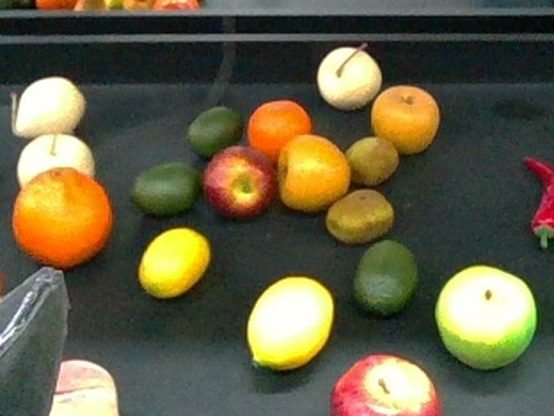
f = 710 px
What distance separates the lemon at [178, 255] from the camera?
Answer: About 66.3 centimeters
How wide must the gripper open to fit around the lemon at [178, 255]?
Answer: About 7.3 centimeters
